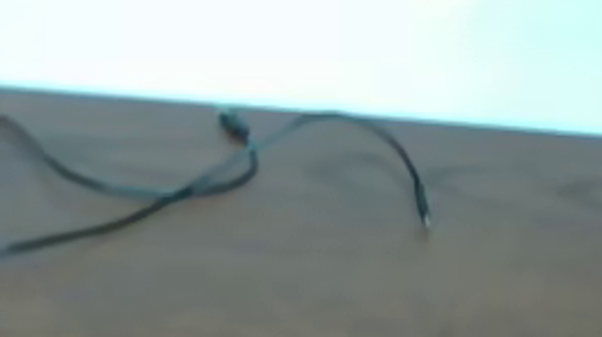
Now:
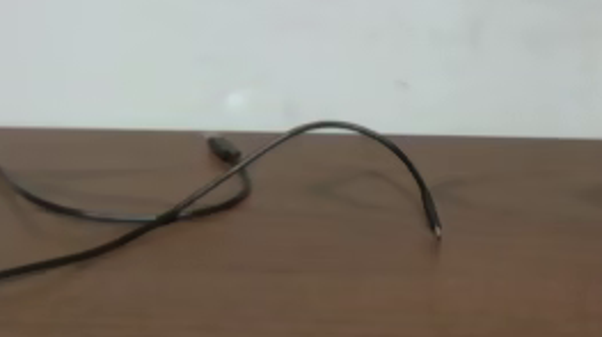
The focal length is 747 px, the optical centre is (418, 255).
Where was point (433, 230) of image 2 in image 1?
[423, 219]
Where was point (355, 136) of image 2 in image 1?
[357, 128]
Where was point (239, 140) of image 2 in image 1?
[248, 117]
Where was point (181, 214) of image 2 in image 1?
[195, 191]
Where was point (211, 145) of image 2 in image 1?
[222, 121]
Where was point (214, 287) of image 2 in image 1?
[224, 264]
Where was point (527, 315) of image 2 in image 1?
[501, 306]
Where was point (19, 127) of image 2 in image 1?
[41, 89]
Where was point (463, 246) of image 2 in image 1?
[449, 236]
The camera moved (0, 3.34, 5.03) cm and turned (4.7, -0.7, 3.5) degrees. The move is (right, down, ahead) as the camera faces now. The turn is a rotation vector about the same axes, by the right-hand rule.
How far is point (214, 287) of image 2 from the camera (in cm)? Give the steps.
Same point in image 1: (224, 264)
Lens distortion: small
With the camera's turn undone = (224, 264) rotated by (-4.7, 0.7, -3.5) degrees = (236, 337)
Disparity in y = 337 − 287 = 50 px
Pixels from centre = 337 − 255 = 82 px
Depth = (focal length × move down − pixels from centre × move ahead) / disparity = (747 × 3.34 − 82 × 5.03) / 50 = (2494.98 − 412.46) / 50 = 2082.52 / 50 = 41.7 cm
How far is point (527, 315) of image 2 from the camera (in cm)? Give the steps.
Same point in image 1: (501, 306)
Lens distortion: small
With the camera's turn undone = (501, 306) rotated by (-4.7, 0.7, -3.5) degrees = (516, 363)
Disparity in y = 363 − 315 = 48 px
Pixels from centre = 363 − 255 = 108 px
Depth = (focal length × move down − pixels from centre × move ahead) / disparity = (747 × 3.34 − 108 × 5.03) / 48 = (2494.98 − 543.24) / 48 = 1951.74 / 48 = 40.7 cm
